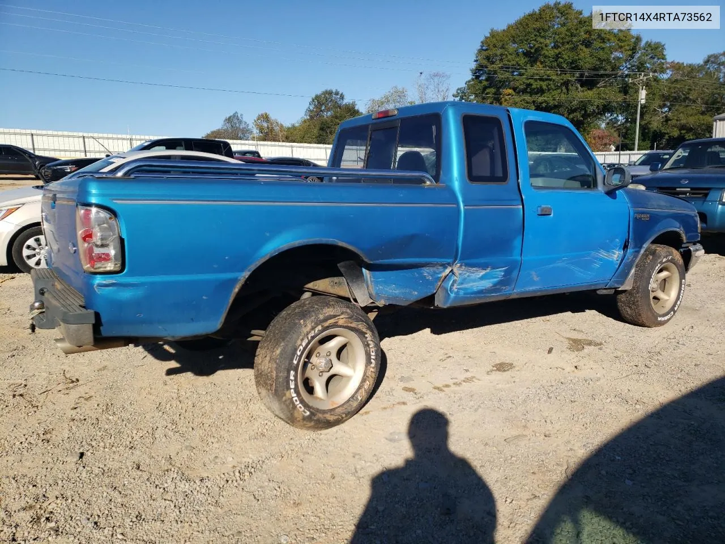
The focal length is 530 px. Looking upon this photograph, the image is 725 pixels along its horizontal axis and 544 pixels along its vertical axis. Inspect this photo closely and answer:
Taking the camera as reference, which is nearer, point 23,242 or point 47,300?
point 47,300

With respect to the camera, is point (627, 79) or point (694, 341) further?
point (627, 79)

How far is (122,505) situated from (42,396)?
63.1 inches

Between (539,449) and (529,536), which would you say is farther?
(539,449)

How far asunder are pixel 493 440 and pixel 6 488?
2.67 metres

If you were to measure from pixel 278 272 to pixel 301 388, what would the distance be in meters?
0.78

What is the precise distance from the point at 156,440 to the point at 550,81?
161 ft

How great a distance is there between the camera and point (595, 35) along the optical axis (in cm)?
4606

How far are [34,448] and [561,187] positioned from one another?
4.26 metres

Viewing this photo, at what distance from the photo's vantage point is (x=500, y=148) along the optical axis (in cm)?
407

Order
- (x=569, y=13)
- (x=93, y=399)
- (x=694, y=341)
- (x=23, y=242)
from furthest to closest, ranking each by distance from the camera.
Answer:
(x=569, y=13) → (x=23, y=242) → (x=694, y=341) → (x=93, y=399)

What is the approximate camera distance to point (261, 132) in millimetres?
59656

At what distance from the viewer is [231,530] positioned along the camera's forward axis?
243cm

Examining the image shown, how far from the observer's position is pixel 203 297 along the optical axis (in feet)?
9.30

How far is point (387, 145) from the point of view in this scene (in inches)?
175

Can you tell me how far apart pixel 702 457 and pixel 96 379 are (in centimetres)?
413

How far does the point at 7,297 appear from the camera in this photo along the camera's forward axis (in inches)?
241

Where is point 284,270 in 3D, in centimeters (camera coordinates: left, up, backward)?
(51, 1, -347)

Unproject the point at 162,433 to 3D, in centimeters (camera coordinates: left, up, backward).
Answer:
(125, -101, -327)

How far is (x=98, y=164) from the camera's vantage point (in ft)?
20.0

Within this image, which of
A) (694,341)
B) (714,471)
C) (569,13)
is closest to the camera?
(714,471)

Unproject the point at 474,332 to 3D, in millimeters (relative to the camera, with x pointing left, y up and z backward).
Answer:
(-1117, -605, -5219)

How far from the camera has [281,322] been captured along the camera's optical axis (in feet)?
10.4
